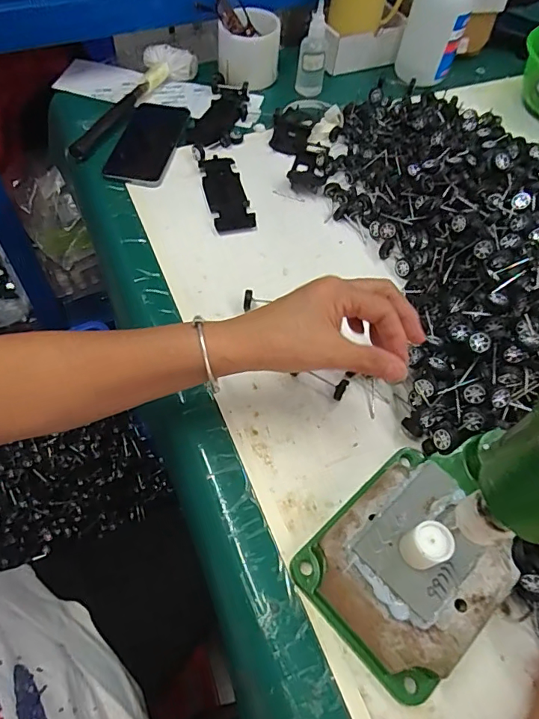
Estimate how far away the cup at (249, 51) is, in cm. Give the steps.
Opposite edges: (250, 7), (250, 91)
Actual size ≈ 12.1 cm
Apparent size = 91 − 7 = 84 px
Focal length ≈ 480 px
Depth = focal length × actual size / apparent size = 480 × 12.1 / 84 = 69.1 cm
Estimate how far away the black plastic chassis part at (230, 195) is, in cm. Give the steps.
Opposite edges: (215, 156), (238, 233)
Actual size ≈ 9.7 cm
Apparent size = √((238 − 215)² + (233 − 156)²) = 80 px
Depth = focal length × actual size / apparent size = 480 × 9.7 / 80 = 58.2 cm
